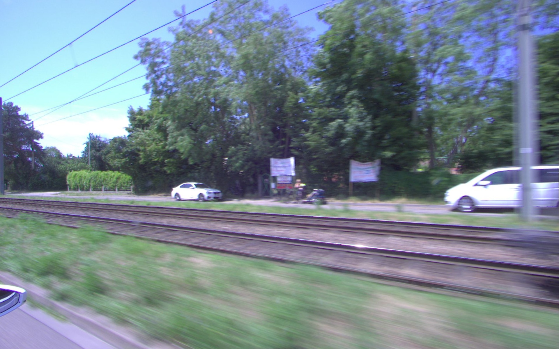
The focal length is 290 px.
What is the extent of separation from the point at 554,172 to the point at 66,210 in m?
18.9

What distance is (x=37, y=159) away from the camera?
49091mm

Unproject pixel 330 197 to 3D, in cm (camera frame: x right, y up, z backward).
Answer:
(349, -119, -1964)

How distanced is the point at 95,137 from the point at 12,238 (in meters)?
62.9

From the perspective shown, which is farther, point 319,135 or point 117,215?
point 319,135

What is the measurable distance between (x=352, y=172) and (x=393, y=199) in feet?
10.4

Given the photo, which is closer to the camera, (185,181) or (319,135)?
(319,135)

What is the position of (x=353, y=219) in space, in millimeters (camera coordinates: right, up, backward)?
(2417, -1249, -9429)

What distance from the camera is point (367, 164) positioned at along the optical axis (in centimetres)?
1845

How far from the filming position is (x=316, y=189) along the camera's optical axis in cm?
2031

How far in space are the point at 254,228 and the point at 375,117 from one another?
39.7 feet

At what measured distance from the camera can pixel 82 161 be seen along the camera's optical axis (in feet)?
192

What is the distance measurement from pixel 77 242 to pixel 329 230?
6071mm

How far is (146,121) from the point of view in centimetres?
2980

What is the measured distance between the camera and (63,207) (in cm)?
1714

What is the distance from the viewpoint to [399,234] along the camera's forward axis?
24.0 ft

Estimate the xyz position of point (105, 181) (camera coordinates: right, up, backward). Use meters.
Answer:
(-21.84, -0.18, -35.75)

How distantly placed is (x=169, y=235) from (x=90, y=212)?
26.6 ft

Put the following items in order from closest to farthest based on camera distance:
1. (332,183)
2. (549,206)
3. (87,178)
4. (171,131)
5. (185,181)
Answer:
1. (549,206)
2. (332,183)
3. (171,131)
4. (185,181)
5. (87,178)

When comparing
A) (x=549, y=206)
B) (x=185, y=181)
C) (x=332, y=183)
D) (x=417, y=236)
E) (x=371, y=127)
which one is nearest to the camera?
(x=549, y=206)

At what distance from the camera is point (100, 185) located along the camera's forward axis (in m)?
36.5

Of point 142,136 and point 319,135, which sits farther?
point 142,136

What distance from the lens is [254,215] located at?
11.6m
